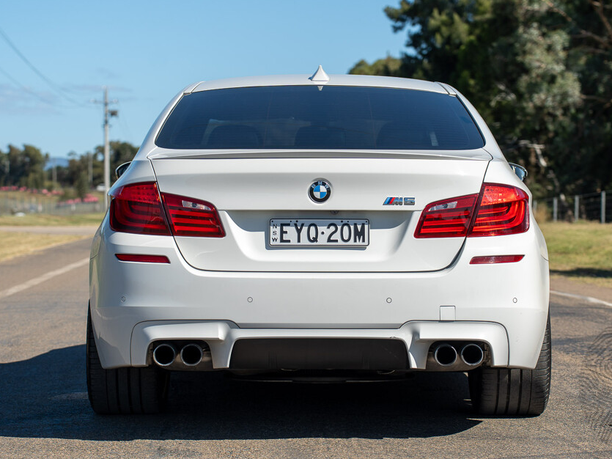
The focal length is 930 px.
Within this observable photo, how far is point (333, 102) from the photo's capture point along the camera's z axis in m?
4.83

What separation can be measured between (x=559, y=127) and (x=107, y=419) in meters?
33.5

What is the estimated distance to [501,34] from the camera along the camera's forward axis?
37.2m

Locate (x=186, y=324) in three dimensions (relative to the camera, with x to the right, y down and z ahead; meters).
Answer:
(-0.51, 0.41, 3.99)

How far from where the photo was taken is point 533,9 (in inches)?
1380

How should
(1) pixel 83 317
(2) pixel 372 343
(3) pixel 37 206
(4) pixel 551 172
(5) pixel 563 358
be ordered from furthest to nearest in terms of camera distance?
(3) pixel 37 206 → (4) pixel 551 172 → (1) pixel 83 317 → (5) pixel 563 358 → (2) pixel 372 343

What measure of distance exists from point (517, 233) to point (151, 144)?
1.77m

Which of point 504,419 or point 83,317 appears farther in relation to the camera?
point 83,317

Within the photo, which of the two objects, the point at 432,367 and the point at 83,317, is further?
the point at 83,317

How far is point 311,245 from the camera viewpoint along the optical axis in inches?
158

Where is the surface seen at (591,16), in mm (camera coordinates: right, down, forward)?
(10774, -8045, 35020)

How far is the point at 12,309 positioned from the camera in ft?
30.7

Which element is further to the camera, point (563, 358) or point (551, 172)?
point (551, 172)

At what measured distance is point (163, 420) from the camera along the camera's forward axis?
183 inches

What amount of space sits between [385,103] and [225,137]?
91 cm

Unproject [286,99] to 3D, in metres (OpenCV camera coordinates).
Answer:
(-0.10, -0.68, 4.86)

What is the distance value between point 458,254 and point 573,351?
3.03 m

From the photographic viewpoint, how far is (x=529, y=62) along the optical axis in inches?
1299

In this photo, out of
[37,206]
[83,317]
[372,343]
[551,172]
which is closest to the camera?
[372,343]

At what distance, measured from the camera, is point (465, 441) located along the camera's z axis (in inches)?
167

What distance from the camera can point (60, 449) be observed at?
415 cm

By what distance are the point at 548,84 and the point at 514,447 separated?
1203 inches

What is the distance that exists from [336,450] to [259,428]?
56 centimetres
